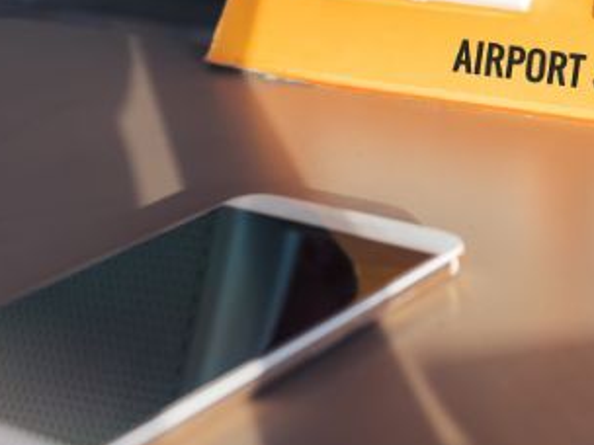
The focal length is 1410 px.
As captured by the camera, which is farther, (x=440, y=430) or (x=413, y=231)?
(x=413, y=231)

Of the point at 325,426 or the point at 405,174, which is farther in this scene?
the point at 405,174

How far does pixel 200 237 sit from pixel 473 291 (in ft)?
0.29

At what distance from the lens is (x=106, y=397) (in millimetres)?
346

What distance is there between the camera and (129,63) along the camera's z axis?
657 mm

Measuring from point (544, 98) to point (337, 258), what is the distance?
0.17 meters

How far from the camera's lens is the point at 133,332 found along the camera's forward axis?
38 cm

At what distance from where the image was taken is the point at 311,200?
19.3 inches

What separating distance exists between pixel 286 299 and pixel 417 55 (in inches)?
8.4

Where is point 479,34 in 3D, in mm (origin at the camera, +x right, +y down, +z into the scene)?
(74, -76, 569)

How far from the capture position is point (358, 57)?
59 cm

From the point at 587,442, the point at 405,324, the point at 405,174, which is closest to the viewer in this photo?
the point at 587,442

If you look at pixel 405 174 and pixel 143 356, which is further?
pixel 405 174

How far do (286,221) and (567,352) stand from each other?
11cm

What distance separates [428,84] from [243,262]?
0.60ft

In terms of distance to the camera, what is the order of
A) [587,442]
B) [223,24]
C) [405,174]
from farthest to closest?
1. [223,24]
2. [405,174]
3. [587,442]

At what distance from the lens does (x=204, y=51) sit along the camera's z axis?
26.2 inches

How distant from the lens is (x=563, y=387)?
362 mm

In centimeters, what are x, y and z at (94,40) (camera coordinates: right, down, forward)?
(-10, -9, 69)

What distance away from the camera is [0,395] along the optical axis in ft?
1.13

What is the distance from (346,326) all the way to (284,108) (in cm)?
21

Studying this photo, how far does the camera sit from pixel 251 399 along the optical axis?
356 millimetres

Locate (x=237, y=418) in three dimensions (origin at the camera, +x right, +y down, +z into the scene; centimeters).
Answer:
(-1, 5, 35)
